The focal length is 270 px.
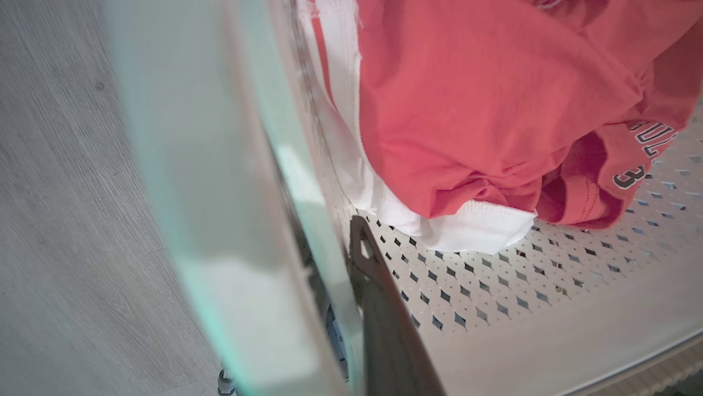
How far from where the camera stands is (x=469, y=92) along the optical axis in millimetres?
133

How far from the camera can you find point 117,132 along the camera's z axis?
1.100 ft

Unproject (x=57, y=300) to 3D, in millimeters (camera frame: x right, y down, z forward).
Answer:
(-469, 176, 405)

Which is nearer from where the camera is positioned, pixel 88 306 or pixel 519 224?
pixel 519 224

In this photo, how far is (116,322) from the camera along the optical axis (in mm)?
442

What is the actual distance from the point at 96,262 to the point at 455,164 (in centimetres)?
52.1

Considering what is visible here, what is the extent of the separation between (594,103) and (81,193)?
0.541m

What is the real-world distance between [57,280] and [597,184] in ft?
2.221

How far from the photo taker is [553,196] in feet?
0.669

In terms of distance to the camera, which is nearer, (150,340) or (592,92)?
(592,92)

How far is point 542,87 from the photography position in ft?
0.435

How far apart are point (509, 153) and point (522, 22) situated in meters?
0.065

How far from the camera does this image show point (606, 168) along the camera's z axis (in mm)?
177

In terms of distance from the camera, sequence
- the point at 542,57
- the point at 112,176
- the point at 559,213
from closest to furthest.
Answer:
the point at 542,57 < the point at 559,213 < the point at 112,176

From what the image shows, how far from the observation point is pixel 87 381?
1.585ft

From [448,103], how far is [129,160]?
1.330 ft

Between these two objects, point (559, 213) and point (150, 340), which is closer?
point (559, 213)

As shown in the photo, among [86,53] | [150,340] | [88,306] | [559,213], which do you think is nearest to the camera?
[559,213]

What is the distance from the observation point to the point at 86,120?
0.323 m

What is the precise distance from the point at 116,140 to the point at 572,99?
46.4 centimetres

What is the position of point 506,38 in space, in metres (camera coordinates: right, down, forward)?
(0.074, -0.072, 0.124)

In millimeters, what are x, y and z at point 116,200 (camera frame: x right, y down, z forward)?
(-326, 14, 366)

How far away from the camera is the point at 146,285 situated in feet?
1.395
